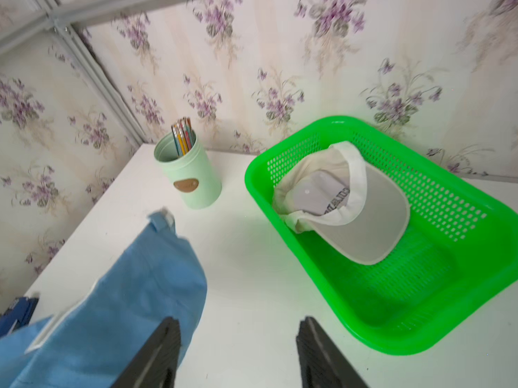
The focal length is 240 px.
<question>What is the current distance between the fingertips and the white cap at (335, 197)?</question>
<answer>Close to 42.3 cm.</answer>
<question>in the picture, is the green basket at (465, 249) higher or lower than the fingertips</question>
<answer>The green basket at (465, 249) is higher in the picture.</answer>
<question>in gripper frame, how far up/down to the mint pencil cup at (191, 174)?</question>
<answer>It's 10.0 cm down.</answer>
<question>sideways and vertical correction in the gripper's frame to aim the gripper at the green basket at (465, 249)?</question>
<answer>Move 35.4 cm right and 14.4 cm down.</answer>
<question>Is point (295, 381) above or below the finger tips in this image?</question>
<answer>In the image, point (295, 381) is below the finger tips.</answer>
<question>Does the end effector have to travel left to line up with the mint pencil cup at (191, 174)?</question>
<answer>yes</answer>
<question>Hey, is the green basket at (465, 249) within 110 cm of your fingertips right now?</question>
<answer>yes</answer>
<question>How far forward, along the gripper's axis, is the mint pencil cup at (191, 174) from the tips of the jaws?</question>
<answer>It's 40.8 cm.</answer>
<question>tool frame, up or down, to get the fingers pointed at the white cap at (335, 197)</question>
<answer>Move the gripper down.</answer>
